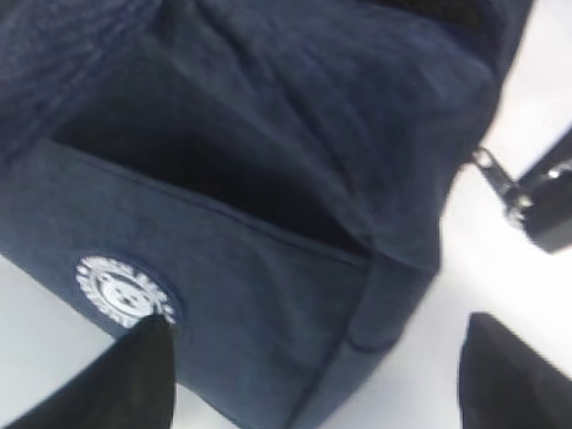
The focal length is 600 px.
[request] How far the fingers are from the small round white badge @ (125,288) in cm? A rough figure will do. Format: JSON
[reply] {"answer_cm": 8}
